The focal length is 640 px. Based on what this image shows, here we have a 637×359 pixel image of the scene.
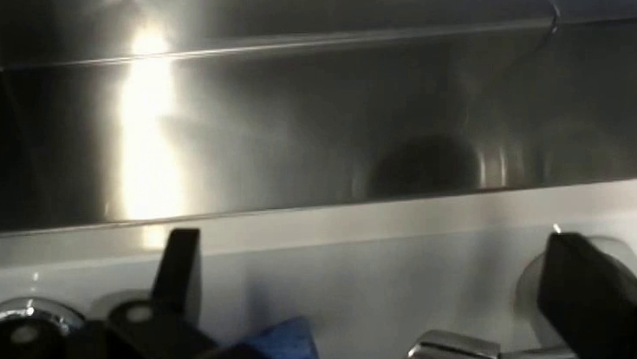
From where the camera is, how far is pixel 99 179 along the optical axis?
1.038ft

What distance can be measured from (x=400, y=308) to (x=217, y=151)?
0.123m

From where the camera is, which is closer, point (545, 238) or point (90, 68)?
point (545, 238)

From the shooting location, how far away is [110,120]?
348mm

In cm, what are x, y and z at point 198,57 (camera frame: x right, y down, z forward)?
(-7.5, -7.6, 39.0)

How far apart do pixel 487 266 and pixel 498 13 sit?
0.186 metres

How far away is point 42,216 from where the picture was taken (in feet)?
0.966

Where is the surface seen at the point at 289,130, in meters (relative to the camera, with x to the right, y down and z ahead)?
(-0.016, -0.027, 0.351)

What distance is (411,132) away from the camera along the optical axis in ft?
1.163

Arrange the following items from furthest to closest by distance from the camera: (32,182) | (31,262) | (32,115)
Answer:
(32,115) > (32,182) > (31,262)

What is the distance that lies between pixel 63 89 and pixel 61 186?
8.1 centimetres

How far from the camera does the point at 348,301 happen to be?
293mm

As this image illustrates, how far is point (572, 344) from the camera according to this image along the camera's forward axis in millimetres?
151

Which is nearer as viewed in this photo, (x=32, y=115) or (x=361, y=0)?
(x=32, y=115)

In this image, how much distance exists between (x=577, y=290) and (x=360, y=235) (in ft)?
0.417

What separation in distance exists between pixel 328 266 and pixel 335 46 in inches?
6.82

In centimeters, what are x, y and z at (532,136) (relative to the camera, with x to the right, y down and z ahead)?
(11.2, -2.3, 35.0)

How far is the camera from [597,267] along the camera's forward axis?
5.63 inches

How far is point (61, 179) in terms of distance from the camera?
12.34 inches

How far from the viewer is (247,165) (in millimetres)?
331

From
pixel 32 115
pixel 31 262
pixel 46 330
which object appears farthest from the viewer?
pixel 32 115

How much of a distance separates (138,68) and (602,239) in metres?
0.267

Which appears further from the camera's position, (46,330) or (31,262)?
(31,262)
